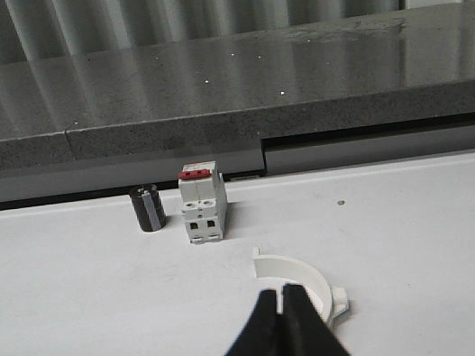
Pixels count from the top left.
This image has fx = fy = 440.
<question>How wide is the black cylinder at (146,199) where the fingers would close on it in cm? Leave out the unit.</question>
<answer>2.8</answer>
